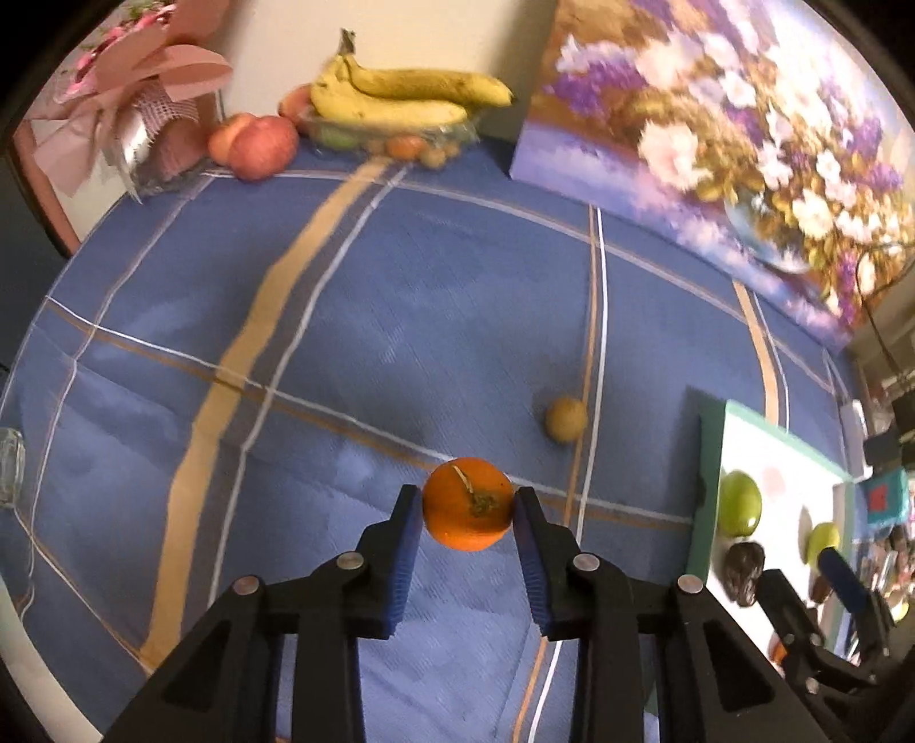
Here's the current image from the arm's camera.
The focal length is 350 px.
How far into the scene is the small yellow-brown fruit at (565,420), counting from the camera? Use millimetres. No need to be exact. 194
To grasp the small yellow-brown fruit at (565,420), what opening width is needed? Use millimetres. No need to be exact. 27
